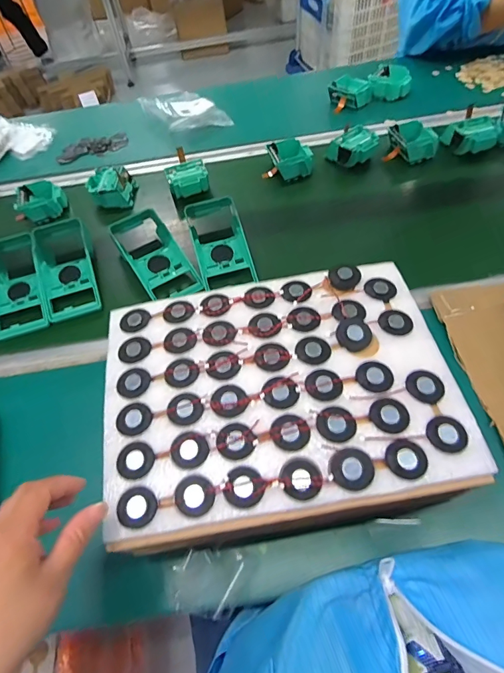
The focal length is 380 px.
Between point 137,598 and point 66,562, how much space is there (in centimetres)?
15.0

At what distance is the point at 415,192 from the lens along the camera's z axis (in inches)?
29.10

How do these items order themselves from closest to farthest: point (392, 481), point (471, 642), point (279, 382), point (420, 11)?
1. point (471, 642)
2. point (392, 481)
3. point (279, 382)
4. point (420, 11)

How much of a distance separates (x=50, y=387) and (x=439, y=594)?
501 mm

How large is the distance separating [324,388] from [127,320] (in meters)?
0.22

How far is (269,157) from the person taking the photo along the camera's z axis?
2.437 ft

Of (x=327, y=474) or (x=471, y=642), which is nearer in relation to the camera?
(x=471, y=642)

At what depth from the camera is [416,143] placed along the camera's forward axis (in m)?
0.74

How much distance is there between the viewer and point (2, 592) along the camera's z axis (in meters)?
0.22

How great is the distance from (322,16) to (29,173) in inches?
85.17

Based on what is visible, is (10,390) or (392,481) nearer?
(392,481)

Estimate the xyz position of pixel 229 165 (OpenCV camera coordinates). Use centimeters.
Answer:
(-4.3, -32.1, 74.2)

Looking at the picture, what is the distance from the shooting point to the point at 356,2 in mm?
2219

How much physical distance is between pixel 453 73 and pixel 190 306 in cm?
97.3

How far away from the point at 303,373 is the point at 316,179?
533 mm

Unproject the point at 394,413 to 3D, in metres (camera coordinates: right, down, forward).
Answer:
(0.127, 0.069, 0.338)

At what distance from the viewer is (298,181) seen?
0.76 meters

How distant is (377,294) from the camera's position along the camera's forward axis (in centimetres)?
41.9

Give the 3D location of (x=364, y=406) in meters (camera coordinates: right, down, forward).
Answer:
(0.101, 0.064, 0.343)

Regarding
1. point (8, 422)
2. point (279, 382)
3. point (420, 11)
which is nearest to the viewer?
point (279, 382)

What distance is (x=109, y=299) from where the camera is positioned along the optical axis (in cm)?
60.4

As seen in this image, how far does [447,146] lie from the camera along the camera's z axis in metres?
0.77

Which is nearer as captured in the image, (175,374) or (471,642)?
(471,642)
